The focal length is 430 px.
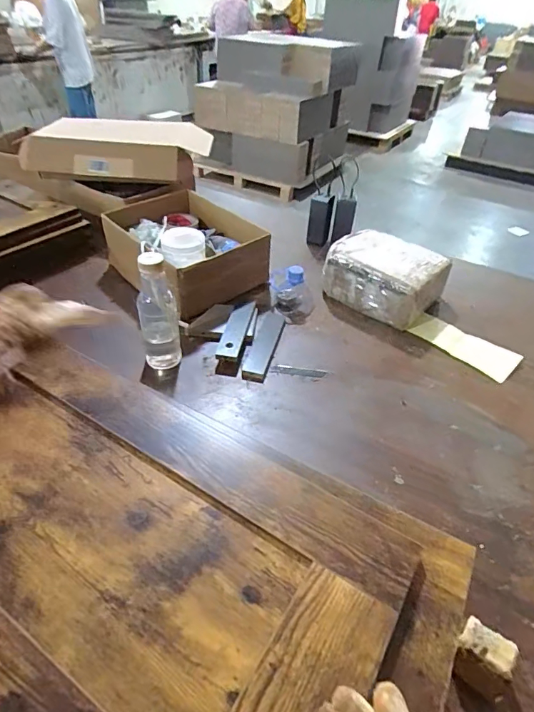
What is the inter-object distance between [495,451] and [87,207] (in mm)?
1030

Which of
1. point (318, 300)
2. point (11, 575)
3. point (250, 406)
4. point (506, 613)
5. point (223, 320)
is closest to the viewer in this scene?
point (11, 575)

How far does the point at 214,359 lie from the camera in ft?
2.552

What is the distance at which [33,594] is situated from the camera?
1.050 ft

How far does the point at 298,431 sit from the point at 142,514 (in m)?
0.348

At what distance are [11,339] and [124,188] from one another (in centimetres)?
70.8

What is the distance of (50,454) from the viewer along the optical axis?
411 millimetres

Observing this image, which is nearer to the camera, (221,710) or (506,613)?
(221,710)

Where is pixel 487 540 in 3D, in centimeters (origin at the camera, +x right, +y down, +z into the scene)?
(28.9, 24.2, 57.0)

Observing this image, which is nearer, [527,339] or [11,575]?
[11,575]

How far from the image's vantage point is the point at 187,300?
867 mm

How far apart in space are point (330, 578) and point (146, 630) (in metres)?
0.140

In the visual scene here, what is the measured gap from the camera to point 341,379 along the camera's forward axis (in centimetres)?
77.2

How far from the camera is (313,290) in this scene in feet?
3.114

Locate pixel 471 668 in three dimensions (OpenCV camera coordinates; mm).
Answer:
(202, 309, 428)

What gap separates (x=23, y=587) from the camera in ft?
1.059

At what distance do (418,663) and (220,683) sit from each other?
14.1cm

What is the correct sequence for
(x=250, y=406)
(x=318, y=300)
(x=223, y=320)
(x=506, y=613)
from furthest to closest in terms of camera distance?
1. (x=318, y=300)
2. (x=223, y=320)
3. (x=250, y=406)
4. (x=506, y=613)

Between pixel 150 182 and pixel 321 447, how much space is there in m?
0.782

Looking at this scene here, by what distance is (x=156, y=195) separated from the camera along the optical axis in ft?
3.442

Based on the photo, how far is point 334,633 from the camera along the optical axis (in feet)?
1.009

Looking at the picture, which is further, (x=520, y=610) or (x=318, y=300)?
(x=318, y=300)

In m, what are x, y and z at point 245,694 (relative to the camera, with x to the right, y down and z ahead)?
(-0.014, 0.219, 0.280)
